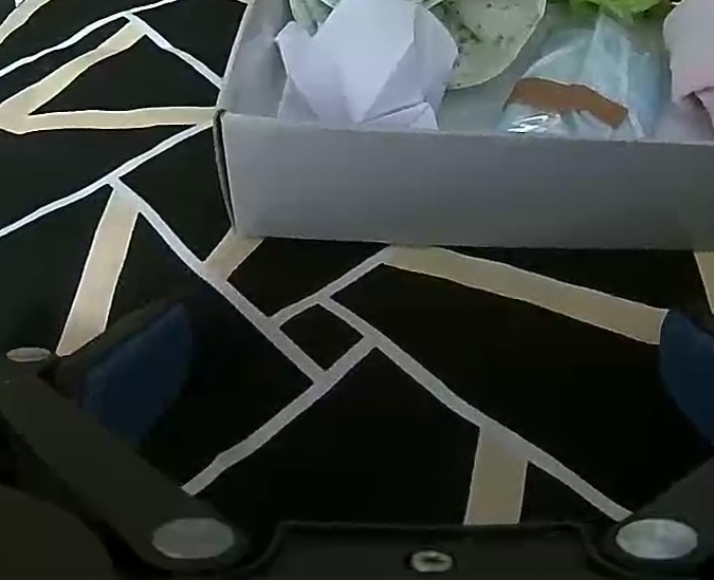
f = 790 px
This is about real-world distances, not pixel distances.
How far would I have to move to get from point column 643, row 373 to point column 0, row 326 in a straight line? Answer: 0.14 meters
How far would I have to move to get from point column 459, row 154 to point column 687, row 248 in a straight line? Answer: 0.06 meters
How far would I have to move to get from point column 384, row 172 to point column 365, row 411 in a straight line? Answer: 0.05 meters
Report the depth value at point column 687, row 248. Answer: 0.18 meters
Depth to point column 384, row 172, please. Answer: 0.17 meters
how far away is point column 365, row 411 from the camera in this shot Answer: 0.15 meters
